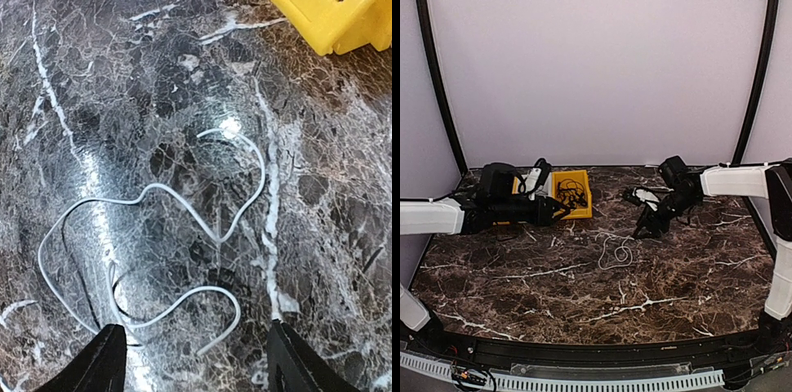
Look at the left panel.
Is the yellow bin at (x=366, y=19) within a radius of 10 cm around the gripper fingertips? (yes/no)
no

